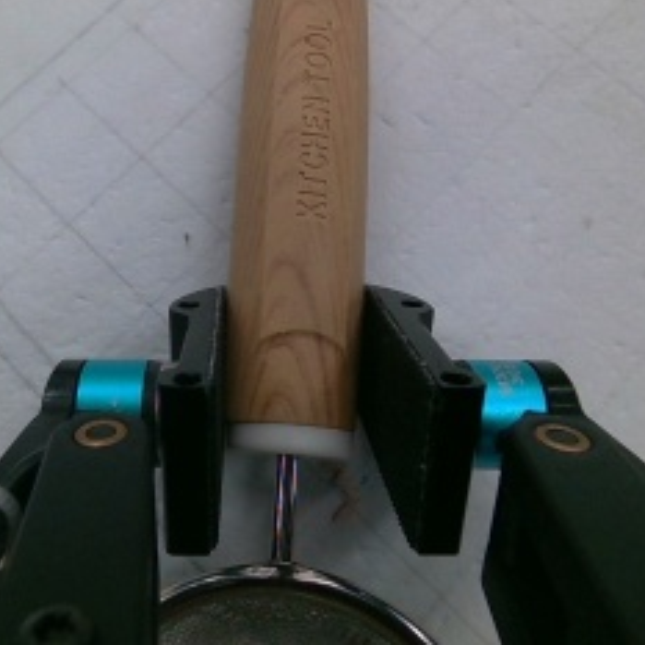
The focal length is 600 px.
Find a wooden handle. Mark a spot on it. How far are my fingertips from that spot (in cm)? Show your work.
Where the fingertips would meet: pixel (289, 352), depth ≈ 11.4 cm
Wooden handle: pixel (297, 258), depth ≈ 8.4 cm
Ahead = object depth - fingertip depth = 8.4 - 11.4 = -3.0 cm
Right of the fingertips ≈ -0.1 cm
Down from the fingertips ≈ -1.5 cm
Total distance = √(ahead² + right² + down²) = √((-3.0)² + (-0.1)² + (-1.5)²) = 3.4 cm
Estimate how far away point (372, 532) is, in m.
0.10
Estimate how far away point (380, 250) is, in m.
0.11
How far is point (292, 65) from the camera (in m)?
0.09
